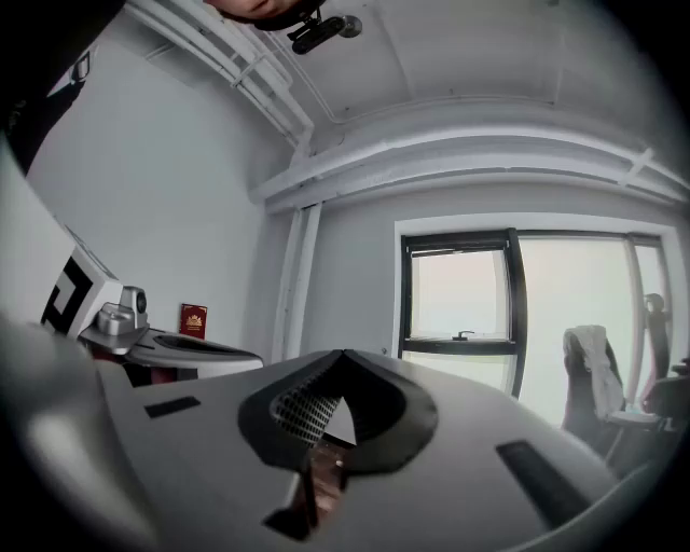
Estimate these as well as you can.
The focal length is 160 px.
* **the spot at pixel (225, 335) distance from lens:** 107.8 cm
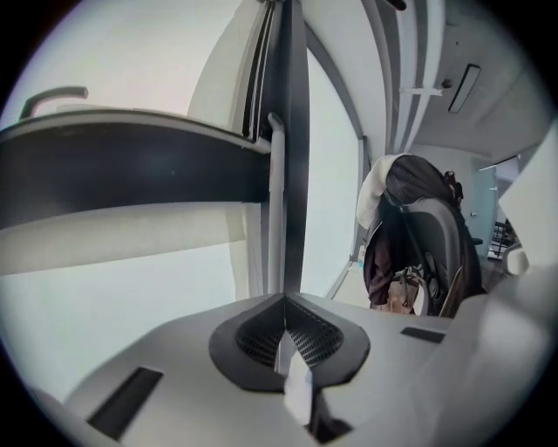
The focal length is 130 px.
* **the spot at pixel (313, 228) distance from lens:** 58.4 cm
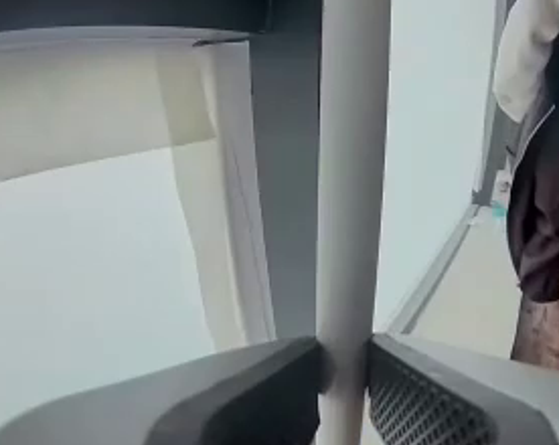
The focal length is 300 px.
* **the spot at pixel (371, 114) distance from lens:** 8.0 cm
